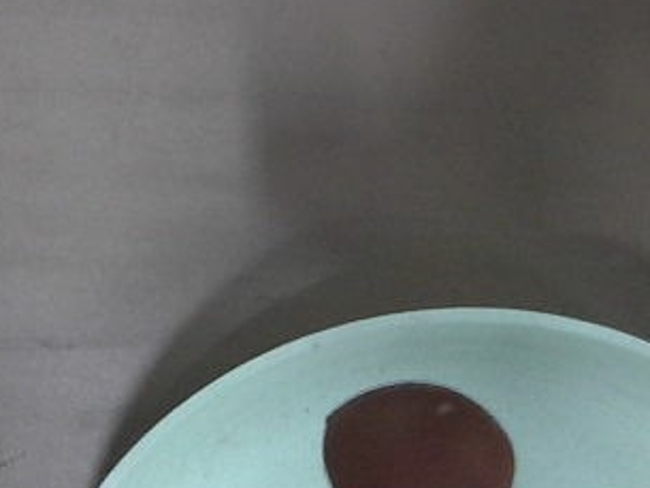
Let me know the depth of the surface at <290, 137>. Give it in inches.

9.0 inches

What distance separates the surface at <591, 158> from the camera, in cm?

23.1 centimetres

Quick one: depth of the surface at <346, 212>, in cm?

23.4 centimetres

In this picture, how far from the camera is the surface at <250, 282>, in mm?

239 millimetres

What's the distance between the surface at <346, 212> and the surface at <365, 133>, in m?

0.020 metres

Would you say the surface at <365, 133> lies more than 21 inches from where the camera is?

no

